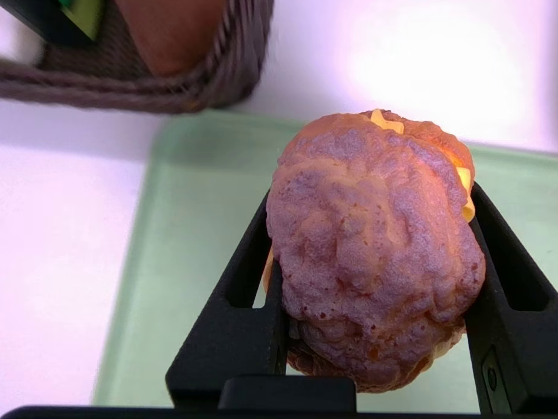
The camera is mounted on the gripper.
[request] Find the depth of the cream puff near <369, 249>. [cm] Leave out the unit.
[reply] 8.3
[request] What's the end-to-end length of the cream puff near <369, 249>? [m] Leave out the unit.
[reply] 0.076
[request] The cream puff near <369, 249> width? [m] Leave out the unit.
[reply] 0.051
